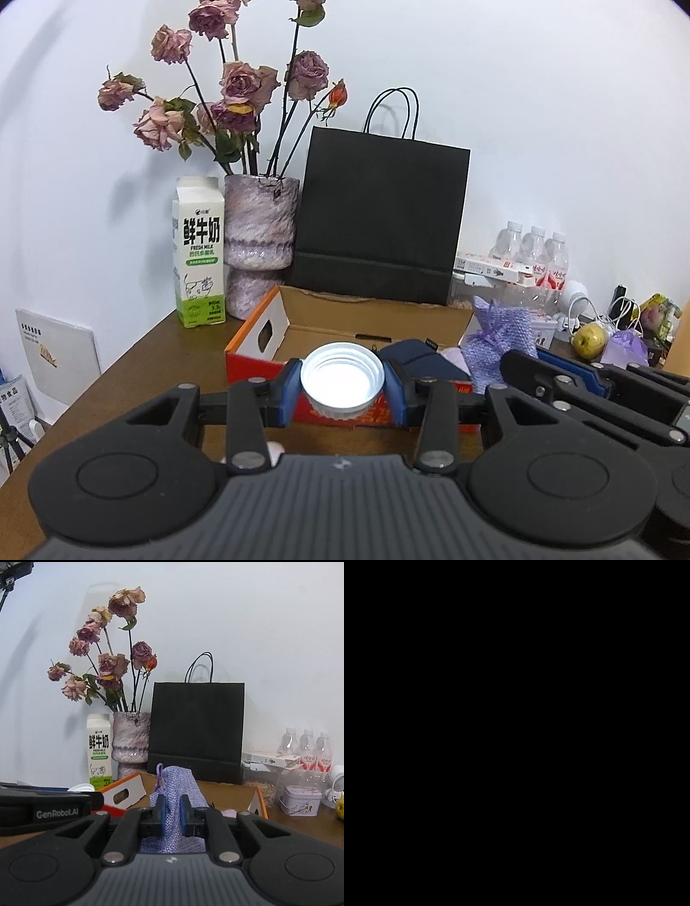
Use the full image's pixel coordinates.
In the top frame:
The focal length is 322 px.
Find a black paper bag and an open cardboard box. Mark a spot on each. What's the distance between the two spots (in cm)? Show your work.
Black paper bag: at (379, 220), depth ≈ 48.4 cm
Open cardboard box: at (379, 321), depth ≈ 51.0 cm
Gap in the image plane ≈ 15.7 cm
Depth gap = 51.0 - 48.4 = 2.6 cm
Straight-line distance = sqrt(gap in the image plane^2 + depth gap^2) = sqrt(15.7^2 + 2.6^2) = 15.9 cm
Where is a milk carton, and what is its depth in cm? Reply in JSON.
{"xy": [199, 253], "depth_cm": 44.9}
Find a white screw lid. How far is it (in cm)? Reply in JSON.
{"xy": [342, 379], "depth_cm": 13.4}
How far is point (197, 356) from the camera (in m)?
0.40
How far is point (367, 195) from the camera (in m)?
0.47
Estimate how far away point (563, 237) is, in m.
0.56
